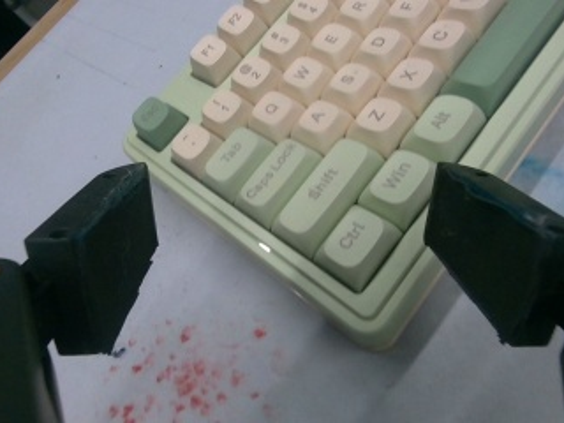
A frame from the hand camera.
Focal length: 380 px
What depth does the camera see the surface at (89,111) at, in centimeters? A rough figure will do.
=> 25 cm
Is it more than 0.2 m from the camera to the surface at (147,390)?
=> no
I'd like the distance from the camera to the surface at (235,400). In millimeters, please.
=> 133 mm
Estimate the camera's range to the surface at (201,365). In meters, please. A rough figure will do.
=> 0.14 m
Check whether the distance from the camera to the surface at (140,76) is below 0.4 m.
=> yes
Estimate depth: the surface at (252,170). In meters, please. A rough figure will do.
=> 0.14 m
